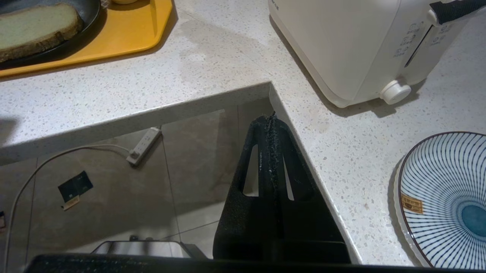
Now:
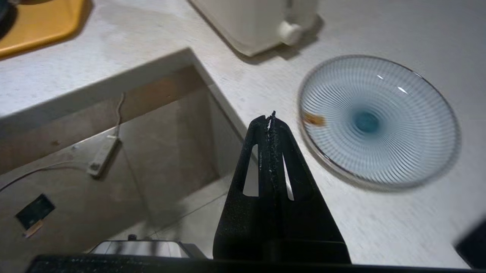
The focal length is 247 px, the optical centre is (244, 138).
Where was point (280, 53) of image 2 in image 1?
[373, 108]
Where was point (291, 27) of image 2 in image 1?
[401, 89]
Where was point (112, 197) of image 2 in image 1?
[145, 188]
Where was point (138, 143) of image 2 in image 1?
[178, 140]
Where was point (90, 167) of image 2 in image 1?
[130, 154]
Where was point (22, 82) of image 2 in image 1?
[99, 93]
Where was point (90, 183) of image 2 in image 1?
[127, 170]
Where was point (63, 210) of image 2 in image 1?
[99, 191]
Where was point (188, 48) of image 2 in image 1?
[269, 83]
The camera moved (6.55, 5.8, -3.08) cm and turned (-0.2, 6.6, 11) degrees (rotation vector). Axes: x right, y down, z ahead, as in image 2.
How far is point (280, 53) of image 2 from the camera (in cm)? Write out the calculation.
In image 1: (373, 108)
Lens distortion: small
Without the rotation = (373, 108) rotated by (0.2, -6.6, -11) degrees = (331, 88)
Shift in x = 331 - 280 = 51 px
Pixels from centre = 331 - 244 = 87 px
Depth = (focal length · move right - pixels from centre · move ahead) / shift = (247 · 6.55 - 87 · (-3.08)) / 51 = (1617.85 - (-267.96)) / 51 = 1885.81 / 51 = 37.0 cm
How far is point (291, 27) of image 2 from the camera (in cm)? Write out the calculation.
In image 1: (401, 89)
Lens distortion: small
Without the rotation = (401, 89) rotated by (0.2, -6.6, -11) degrees = (353, 66)
Shift in x = 353 - 291 = 62 px
Pixels from centre = 353 - 244 = 109 px
Depth = (focal length · move right - pixels from centre · move ahead) / shift = (247 · 6.55 - 109 · (-3.08)) / 62 = (1617.85 - (-335.72)) / 62 = 1953.57 / 62 = 31.5 cm
